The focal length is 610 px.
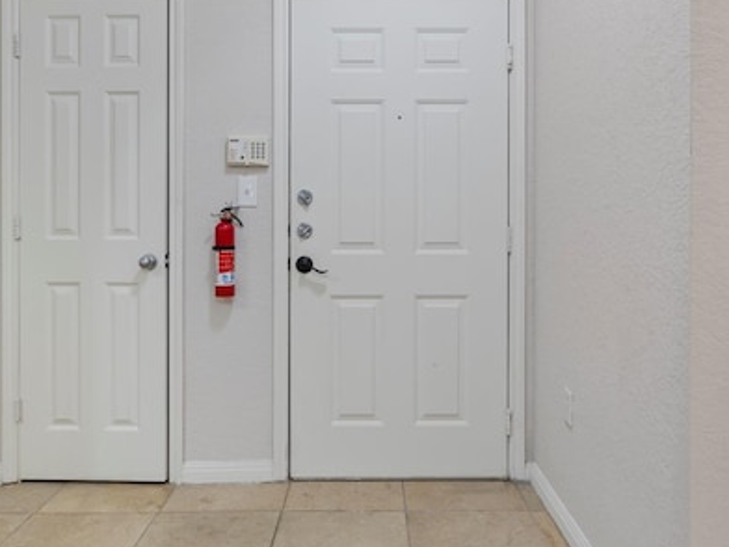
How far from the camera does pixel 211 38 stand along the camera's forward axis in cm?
248

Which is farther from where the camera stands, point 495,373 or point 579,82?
point 495,373

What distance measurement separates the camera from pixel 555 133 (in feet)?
7.34

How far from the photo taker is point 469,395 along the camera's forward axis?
2.59 meters

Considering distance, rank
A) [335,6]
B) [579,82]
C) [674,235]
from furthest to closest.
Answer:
[335,6], [579,82], [674,235]

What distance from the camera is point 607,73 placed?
1.74m

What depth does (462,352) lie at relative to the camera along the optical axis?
102 inches

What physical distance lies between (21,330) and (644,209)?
8.01ft

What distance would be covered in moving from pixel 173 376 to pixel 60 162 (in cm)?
101

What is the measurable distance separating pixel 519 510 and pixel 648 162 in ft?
4.74

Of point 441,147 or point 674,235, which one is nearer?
point 674,235

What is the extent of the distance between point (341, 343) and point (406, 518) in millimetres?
721

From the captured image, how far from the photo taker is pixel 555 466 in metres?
2.29

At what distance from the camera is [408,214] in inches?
100

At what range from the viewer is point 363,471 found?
2.61m

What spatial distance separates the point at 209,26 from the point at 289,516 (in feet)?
6.47

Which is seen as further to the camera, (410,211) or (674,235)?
(410,211)

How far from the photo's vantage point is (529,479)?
257 centimetres

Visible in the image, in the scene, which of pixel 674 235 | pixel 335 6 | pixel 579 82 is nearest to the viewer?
pixel 674 235

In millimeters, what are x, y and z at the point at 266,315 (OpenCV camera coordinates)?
(-409, 171, 2571)

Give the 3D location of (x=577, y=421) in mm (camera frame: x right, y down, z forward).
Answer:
(715, 492, 2051)

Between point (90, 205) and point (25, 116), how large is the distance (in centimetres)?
46

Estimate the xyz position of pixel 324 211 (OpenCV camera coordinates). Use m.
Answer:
(-0.17, -0.27, 2.54)
